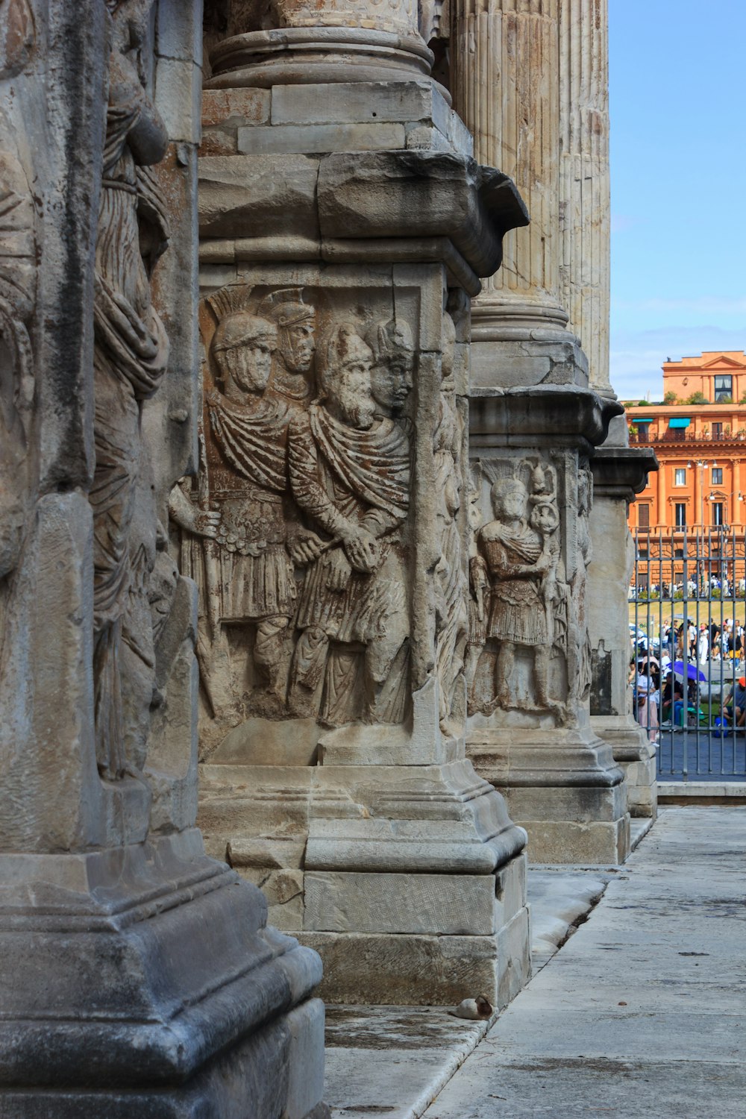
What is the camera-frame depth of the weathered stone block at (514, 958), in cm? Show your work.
Opposite edges: (527, 908), (499, 1008)
Real size parallel to the image plane ≈ 37.7 cm
Size in the image = √((527 − 499)² + (1008 − 908)²) = 104 px
Focal length ≈ 1770 px
Distance = focal length × real size / size in the image = 1770 × 37.7 / 104 = 641.6 cm
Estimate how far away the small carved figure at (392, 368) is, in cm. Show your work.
Opposite edges: (386, 321), (398, 416)
Real size parallel to the image plane ≈ 35.0 cm
Size in the image = √((398 − 386)² + (416 − 321)²) = 96 px
Distance = focal length × real size / size in the image = 1770 × 35.0 / 96 = 645.3 cm
